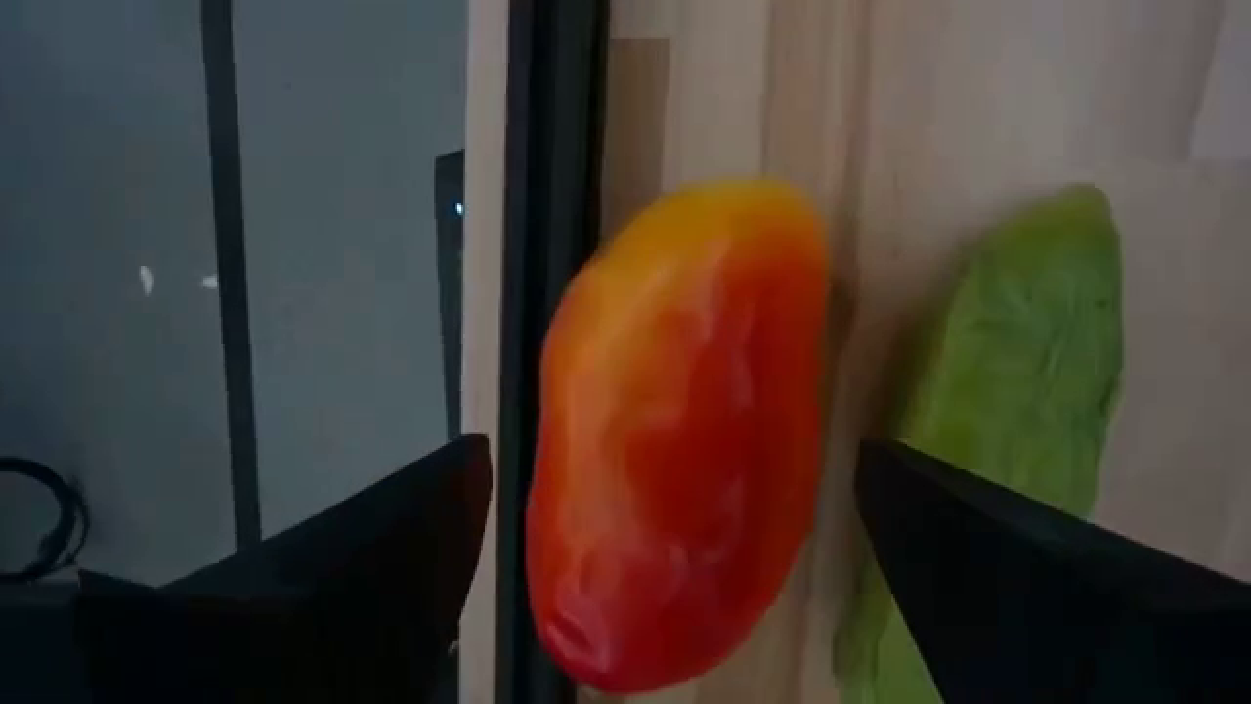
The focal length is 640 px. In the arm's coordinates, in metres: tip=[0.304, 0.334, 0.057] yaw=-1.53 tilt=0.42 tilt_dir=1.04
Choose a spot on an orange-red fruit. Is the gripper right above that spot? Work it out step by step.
Orange-red fruit: pixel (685, 351)
Spot straight below the gripper: (688, 468)
Gap right in the picture ≈ 0.004 m
Gap up in the picture ≈ 0.023 m
Picture right, in the arm's axes = (cos(yaw), sin(yaw)) = (cos(-1.53), sin(-1.53)) = (0.041, -0.999)
Picture up, in the arm's axes = (-sin(yaw), cos(yaw)) = (0.999, 0.041)
Move = gap right · picture right + gap up · picture up = 0.004 · (0.041, -0.999) + 0.023 · (0.999, 0.041) = (0.023, -0.003) m
New position = tip + move = (0.304, 0.334) + (0.023, -0.003) = (0.327, 0.331) m
Distance to move = √(0.023² + (-0.003)²) = 0.023 m
Lined up (within 0.02 m)? 0.023 ≥ 0.02, so no
